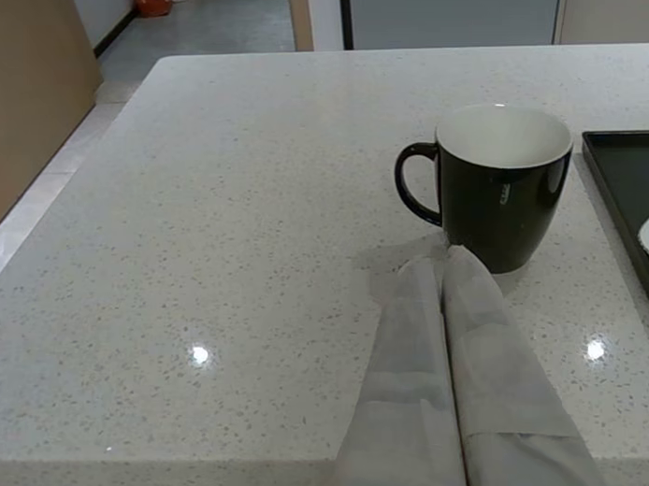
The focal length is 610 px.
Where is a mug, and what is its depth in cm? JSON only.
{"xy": [498, 185], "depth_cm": 38.7}
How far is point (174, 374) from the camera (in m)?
0.395
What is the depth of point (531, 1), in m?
1.880
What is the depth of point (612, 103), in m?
0.662
